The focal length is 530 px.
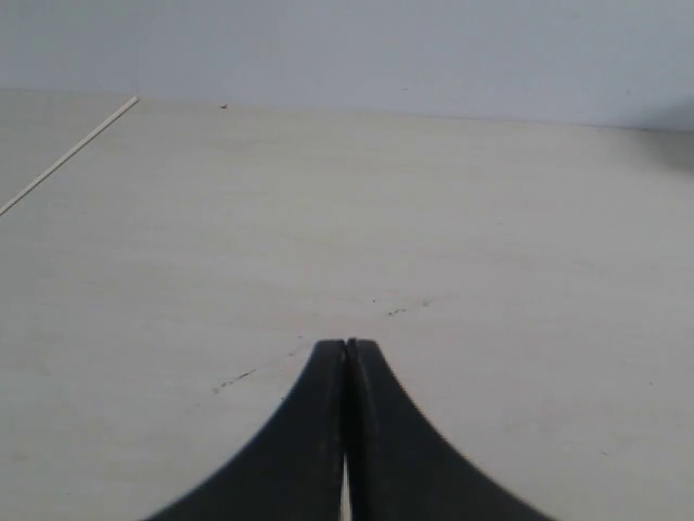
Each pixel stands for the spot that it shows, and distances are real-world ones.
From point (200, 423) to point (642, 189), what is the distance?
0.455m

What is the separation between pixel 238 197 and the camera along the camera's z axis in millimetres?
512

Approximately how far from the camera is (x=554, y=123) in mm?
640

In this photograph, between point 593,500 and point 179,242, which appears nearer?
point 593,500

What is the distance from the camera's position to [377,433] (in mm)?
79

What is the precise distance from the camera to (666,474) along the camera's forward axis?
0.284 metres

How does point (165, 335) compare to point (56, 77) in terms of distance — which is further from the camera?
point (56, 77)

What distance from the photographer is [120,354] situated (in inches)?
13.83

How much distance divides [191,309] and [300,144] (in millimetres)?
275

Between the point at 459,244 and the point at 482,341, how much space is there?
0.109m

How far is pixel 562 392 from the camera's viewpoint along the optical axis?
327mm

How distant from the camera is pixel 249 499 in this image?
0.061 m

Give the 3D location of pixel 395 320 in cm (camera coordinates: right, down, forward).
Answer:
(3.5, 5.9, 37.6)

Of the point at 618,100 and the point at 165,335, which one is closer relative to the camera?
the point at 165,335

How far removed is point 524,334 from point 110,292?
30.0 cm

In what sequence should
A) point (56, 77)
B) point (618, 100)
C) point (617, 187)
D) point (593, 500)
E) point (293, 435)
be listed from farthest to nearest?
1. point (56, 77)
2. point (618, 100)
3. point (617, 187)
4. point (593, 500)
5. point (293, 435)

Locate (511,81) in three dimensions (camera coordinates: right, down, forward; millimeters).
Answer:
(190, -177, 615)

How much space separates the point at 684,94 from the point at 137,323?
60.6 centimetres

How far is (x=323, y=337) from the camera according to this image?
0.363 metres

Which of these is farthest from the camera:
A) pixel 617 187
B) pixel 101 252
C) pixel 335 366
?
pixel 617 187

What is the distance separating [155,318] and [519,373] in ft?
0.815

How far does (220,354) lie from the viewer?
13.80 inches

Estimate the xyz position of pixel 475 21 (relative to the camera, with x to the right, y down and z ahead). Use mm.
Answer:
(140, -231, 577)
